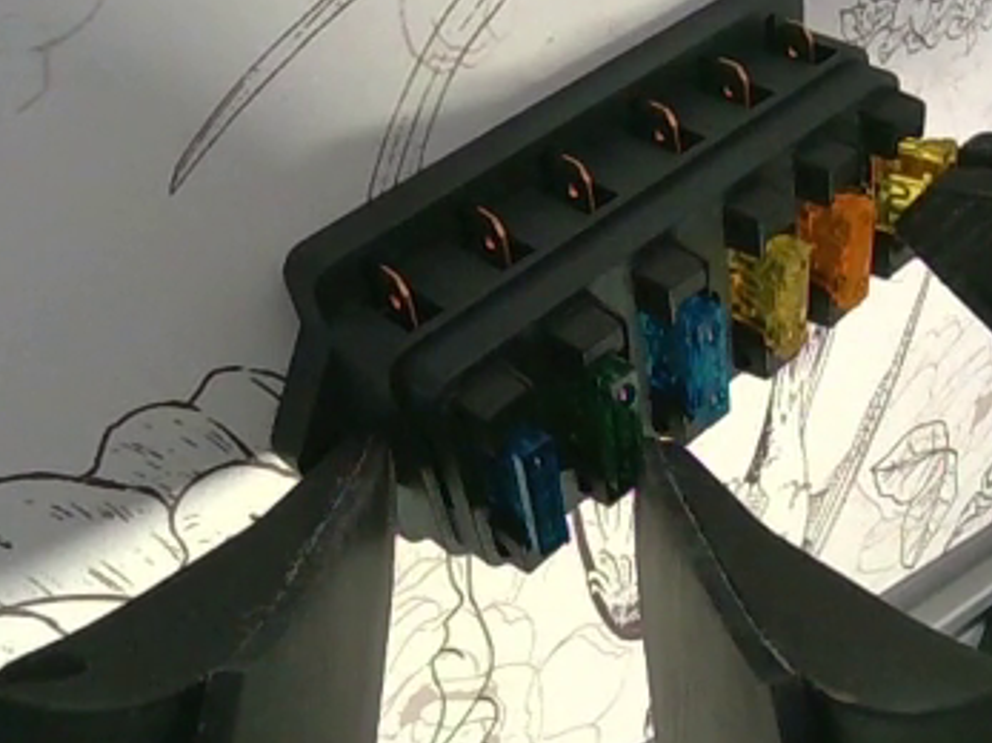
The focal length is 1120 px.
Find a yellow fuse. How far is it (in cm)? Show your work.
Pixel: (770, 290)
Endpoints: (770, 241), (770, 347)
Apparent size = 347 − 241 = 106 px
Real size ≈ 1.6 cm
Depth = focal length × real size / apparent size = 1120 × 1.6 / 106 = 16.9 cm
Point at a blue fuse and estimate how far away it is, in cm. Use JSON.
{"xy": [521, 475], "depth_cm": 13.2}
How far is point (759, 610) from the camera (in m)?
0.087
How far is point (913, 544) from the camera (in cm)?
32.8
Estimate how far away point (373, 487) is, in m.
0.124
